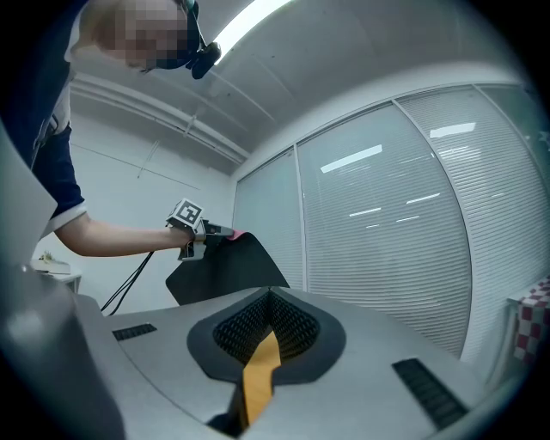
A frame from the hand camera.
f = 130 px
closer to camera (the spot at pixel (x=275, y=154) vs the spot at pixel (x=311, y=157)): The spot at pixel (x=311, y=157)
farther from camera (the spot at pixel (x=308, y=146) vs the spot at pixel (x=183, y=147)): The spot at pixel (x=183, y=147)
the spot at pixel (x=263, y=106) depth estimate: 1.7 meters
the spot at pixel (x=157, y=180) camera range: 1.3 meters
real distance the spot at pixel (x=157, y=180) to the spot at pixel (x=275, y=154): 1.5 meters
